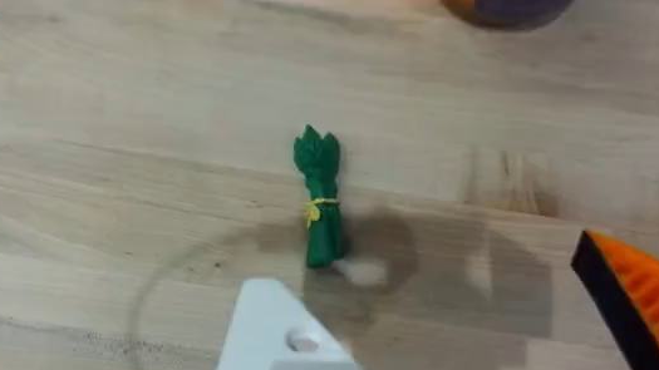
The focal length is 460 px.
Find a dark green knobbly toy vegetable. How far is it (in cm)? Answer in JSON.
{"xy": [318, 152], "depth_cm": 32.8}
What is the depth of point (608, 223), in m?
0.35
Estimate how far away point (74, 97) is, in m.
0.35
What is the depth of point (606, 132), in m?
0.35
